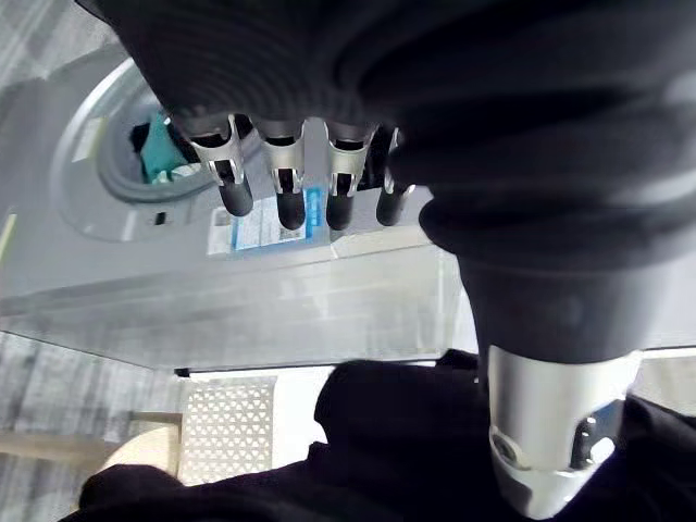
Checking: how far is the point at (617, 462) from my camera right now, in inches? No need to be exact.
I'd estimate 5 inches.

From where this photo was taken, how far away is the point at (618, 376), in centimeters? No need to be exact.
The depth is 7 centimeters.

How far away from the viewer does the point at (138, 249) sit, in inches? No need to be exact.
15 inches, roughly.

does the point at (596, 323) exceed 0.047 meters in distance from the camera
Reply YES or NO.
YES

